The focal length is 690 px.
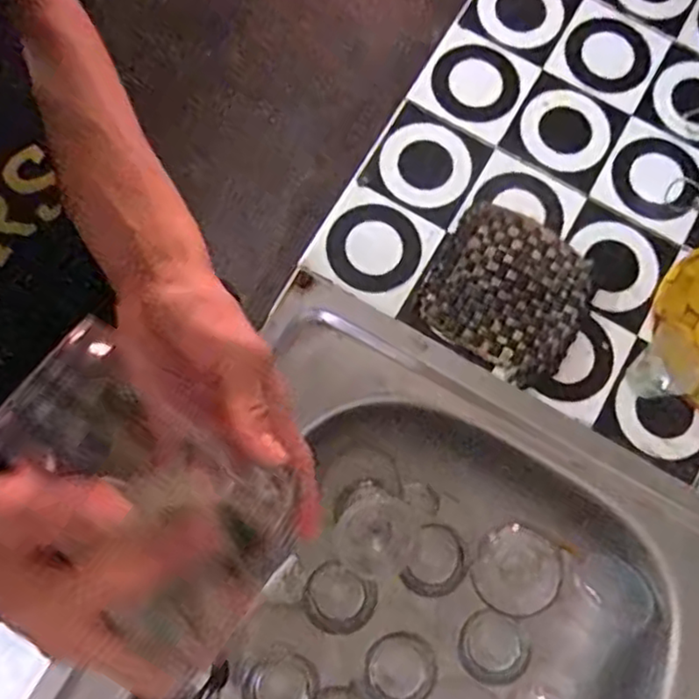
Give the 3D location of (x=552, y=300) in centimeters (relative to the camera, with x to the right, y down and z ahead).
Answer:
(18.3, -4.4, 61.1)

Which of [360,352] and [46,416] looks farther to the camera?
[360,352]

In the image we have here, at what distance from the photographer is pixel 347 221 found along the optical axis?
64.0 cm

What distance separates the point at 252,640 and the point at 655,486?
1.284 feet

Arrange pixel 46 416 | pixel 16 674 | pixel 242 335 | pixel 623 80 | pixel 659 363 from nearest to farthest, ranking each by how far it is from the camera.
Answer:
pixel 46 416 → pixel 242 335 → pixel 659 363 → pixel 623 80 → pixel 16 674

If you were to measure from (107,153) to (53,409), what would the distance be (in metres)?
0.15

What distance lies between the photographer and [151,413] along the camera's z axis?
309 millimetres

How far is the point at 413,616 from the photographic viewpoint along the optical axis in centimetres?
66.7

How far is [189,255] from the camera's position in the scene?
354 mm

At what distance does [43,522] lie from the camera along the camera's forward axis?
0.28 m

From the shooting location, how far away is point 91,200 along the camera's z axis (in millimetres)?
372

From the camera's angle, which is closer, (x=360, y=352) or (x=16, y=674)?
(x=360, y=352)

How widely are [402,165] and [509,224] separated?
113 millimetres

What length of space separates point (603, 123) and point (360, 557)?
0.47 m

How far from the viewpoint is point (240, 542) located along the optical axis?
0.29 meters

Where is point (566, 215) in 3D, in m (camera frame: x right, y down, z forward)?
(0.203, -0.126, 0.636)

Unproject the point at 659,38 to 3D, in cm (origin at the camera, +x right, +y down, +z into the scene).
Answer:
(30.9, -31.1, 67.5)

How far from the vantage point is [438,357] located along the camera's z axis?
59.6 centimetres

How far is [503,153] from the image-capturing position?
0.65 metres

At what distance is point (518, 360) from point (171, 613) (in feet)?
1.34

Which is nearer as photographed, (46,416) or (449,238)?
(46,416)

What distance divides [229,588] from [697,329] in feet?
1.64

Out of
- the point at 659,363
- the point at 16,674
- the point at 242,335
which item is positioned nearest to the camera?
the point at 242,335
